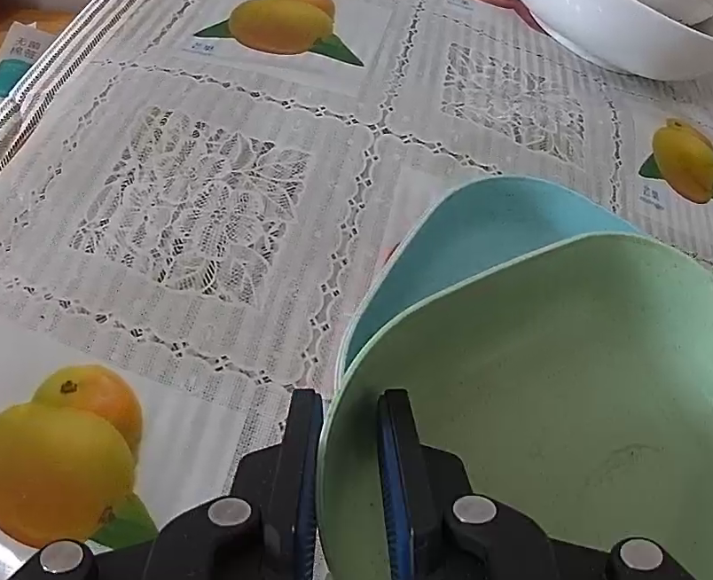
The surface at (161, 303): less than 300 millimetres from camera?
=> Yes
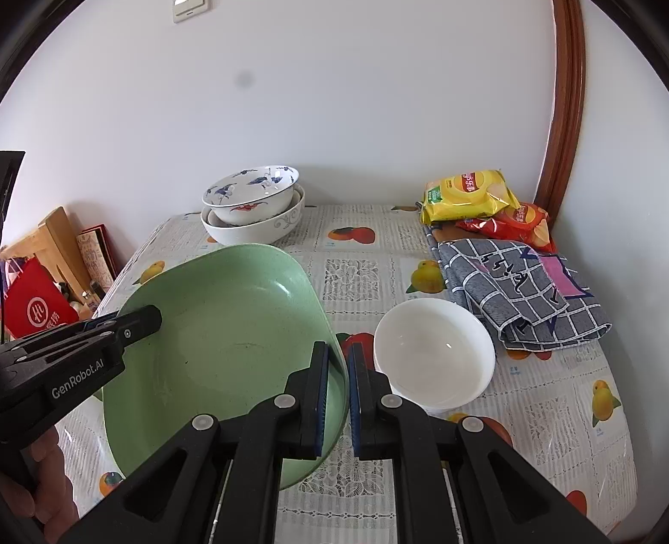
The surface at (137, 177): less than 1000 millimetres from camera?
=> Yes
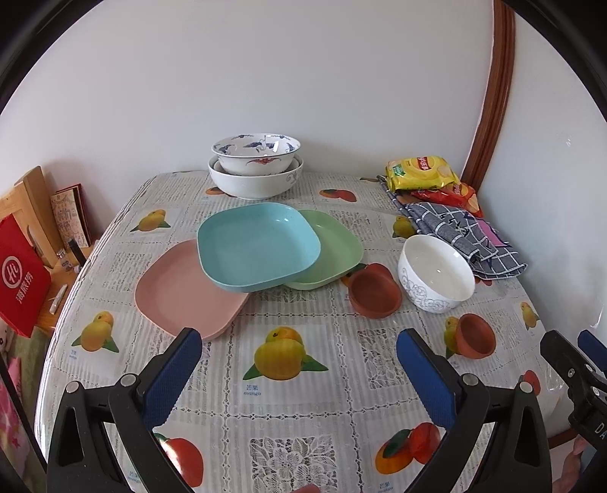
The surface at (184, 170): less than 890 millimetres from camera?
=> Yes
